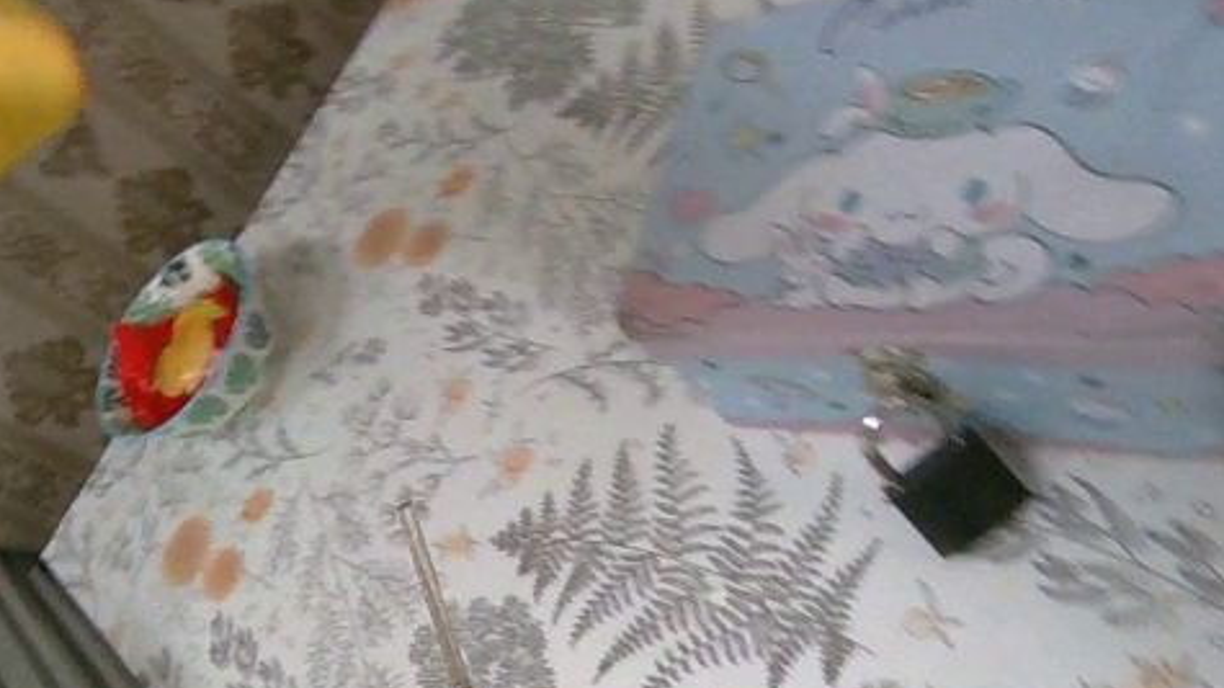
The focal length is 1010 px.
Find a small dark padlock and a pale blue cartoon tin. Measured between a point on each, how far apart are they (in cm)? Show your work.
Small dark padlock: at (959, 490), depth ≈ 29.2 cm
Pale blue cartoon tin: at (1011, 173), depth ≈ 26.6 cm
Offset in the image plane ≈ 8.6 cm
Depth offset = 29.2 − 26.6 = 2.6 cm
Distance = √(offset in the image plane² + depth offset²) = √(8.6² + 2.6²) = 9.0 cm
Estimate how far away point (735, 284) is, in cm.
30.6
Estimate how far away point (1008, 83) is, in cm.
27.7
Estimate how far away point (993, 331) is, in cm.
25.1
